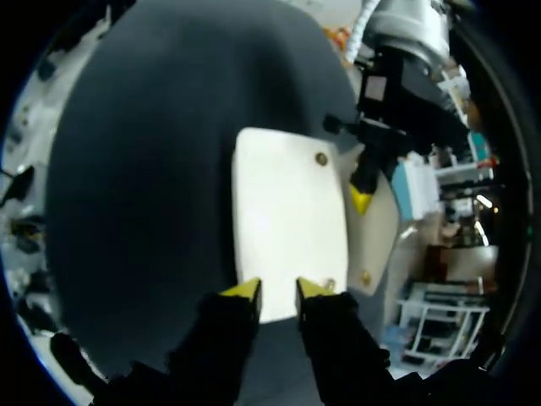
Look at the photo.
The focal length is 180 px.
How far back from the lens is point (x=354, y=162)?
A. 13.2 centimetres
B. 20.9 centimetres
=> B
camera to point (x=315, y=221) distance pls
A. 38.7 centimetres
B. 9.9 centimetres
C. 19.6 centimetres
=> C
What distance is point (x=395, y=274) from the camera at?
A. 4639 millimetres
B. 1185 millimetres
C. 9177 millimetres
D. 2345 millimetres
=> D
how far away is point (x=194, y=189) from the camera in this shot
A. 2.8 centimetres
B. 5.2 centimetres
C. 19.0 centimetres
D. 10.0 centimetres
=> C
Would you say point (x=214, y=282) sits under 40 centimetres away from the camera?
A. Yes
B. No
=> A
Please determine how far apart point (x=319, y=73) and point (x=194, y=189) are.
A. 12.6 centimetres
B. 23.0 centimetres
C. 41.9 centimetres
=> C
